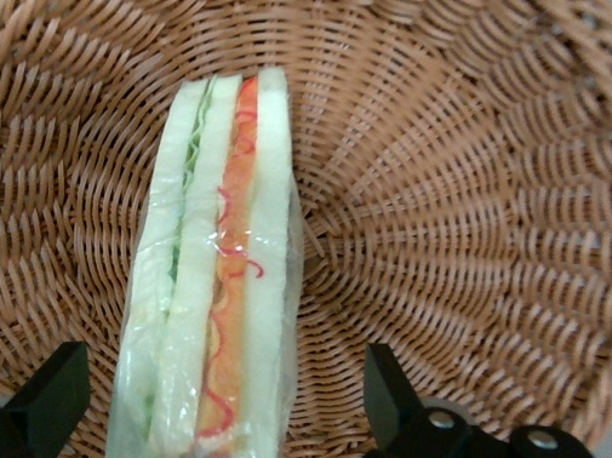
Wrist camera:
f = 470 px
tell me up or down in the wrist image to point at the sandwich at 217,292 up
